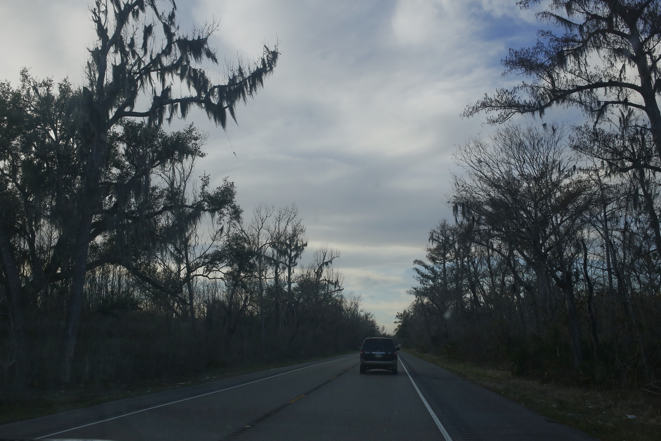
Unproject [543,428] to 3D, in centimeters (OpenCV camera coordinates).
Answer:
(396, 386, 870)

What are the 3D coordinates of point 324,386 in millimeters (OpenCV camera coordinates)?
(-207, 5770, 16266)

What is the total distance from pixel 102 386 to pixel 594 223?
18.8 meters

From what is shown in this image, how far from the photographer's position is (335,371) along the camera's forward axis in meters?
24.7

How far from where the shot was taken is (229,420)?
905 centimetres

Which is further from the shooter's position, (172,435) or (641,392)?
(641,392)

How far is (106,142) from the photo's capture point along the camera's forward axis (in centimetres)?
1856

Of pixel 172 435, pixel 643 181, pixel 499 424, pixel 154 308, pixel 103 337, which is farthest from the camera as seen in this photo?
pixel 154 308

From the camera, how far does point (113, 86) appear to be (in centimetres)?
1780

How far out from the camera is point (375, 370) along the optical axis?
1028 inches

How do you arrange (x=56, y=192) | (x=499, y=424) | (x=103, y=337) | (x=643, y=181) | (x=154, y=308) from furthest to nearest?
(x=154, y=308), (x=103, y=337), (x=56, y=192), (x=643, y=181), (x=499, y=424)

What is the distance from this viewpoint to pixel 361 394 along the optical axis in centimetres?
1398

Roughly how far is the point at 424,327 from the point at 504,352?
4970 cm

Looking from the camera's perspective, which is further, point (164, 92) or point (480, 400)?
point (164, 92)

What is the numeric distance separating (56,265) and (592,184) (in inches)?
786

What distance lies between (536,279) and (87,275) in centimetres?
2304

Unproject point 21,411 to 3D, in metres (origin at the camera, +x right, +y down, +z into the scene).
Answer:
(-7.32, 4.52, 11.09)

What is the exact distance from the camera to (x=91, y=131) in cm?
1730

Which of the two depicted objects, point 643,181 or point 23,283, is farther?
point 23,283

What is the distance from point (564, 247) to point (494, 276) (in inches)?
563

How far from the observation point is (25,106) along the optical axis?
1745 centimetres

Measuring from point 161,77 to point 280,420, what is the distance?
49.8 feet

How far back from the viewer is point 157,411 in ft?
34.6
